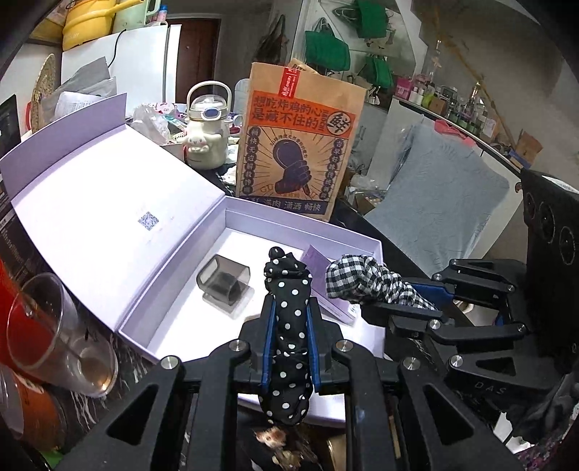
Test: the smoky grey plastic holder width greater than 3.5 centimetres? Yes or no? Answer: Yes
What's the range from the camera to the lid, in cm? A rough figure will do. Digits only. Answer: 17
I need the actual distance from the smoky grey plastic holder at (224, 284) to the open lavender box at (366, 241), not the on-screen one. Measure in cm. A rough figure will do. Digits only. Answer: 18
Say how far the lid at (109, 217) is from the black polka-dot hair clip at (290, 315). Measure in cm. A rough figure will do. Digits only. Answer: 21
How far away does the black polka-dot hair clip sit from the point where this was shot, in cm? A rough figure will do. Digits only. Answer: 11
